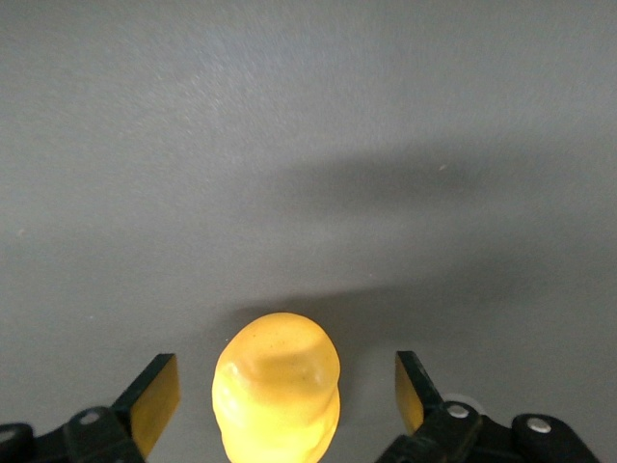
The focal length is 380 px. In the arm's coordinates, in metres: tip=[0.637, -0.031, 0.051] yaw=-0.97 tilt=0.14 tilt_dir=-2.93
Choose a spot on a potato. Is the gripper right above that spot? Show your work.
Potato: at (279, 386)
Going straight down, the gripper lands at: (290, 365)
Gap right in the picture ≈ -0.005 m
Gap up in the picture ≈ -0.009 m
Picture right, in the arm's axes = (cos(yaw), sin(yaw)) = (cos(-0.97), sin(-0.97)) = (0.565, -0.825)
Picture up, in the arm's axes = (-sin(yaw), cos(yaw)) = (0.825, 0.565)
Move = gap right × picture right + gap up × picture up = -0.005 × (0.565, -0.825) + (-0.009) × (0.825, 0.565) = (-0.010, -0.001) m
New position = tip + move = (0.637, -0.031) + (-0.010, -0.001) = (0.627, -0.032) m
Length of the move = √((-0.010)² + (-0.001)²) = 0.010 m
Lined up (within 0.02 m)? 0.010 < 0.02, so yes
